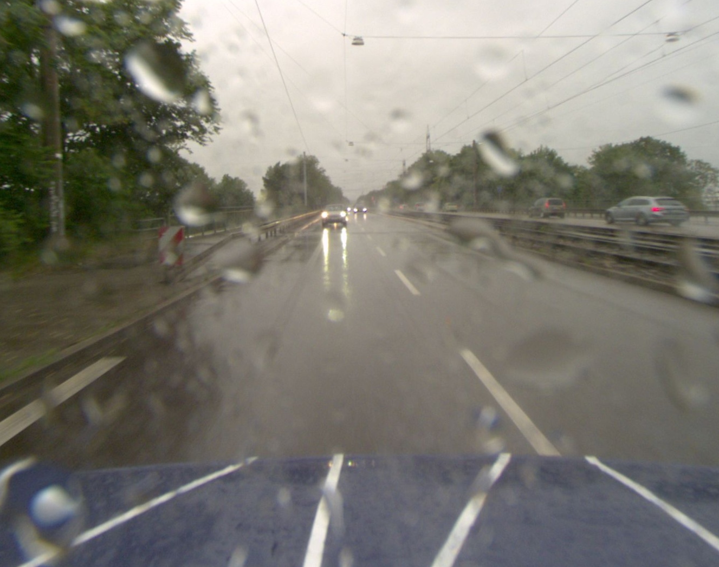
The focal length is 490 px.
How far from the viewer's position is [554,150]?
7480 cm

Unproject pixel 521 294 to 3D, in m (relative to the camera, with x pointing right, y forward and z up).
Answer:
(2.89, 9.13, -0.13)

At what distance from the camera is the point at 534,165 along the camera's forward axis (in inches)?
2817

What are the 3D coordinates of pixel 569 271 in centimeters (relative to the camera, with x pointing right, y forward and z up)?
(443, 1075, 33)

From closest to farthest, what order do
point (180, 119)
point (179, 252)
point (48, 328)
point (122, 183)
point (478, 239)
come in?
point (48, 328), point (179, 252), point (122, 183), point (478, 239), point (180, 119)

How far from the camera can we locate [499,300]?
8768 millimetres

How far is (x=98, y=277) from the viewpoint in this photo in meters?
11.0

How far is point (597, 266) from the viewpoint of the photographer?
11.4m

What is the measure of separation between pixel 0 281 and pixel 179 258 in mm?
3601

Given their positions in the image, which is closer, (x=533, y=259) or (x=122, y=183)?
(x=533, y=259)

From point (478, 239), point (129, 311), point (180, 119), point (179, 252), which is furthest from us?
point (180, 119)

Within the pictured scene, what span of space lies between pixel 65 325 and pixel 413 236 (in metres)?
18.0

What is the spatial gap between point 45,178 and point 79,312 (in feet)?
16.9

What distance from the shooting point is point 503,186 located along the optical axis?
69570 mm

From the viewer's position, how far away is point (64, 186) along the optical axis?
12800 mm

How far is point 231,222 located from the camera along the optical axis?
28.6m

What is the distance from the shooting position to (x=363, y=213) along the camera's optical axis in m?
78.4

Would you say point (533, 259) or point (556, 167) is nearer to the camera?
point (533, 259)

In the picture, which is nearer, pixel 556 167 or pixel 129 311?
pixel 129 311

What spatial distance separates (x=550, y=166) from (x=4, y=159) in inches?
2900

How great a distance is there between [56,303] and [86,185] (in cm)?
623

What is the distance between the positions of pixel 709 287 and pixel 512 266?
4.17m

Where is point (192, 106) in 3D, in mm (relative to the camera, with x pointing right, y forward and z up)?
(-6508, 18051, 6877)
